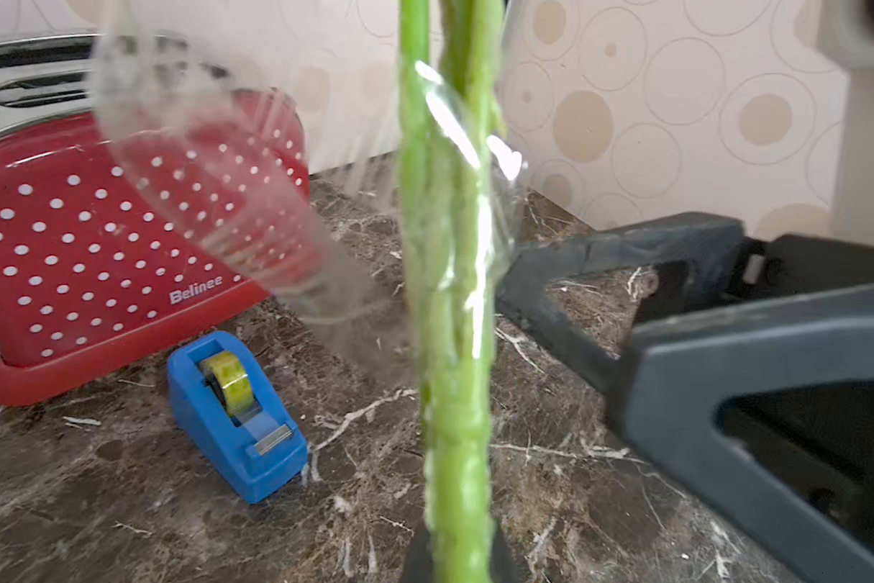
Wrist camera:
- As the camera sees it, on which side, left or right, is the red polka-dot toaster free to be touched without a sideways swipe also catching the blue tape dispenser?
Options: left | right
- left
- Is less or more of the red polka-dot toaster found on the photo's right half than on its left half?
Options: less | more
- less
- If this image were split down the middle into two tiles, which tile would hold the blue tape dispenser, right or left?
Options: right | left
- left
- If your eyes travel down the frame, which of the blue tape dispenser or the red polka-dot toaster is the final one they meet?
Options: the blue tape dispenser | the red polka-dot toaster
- the blue tape dispenser
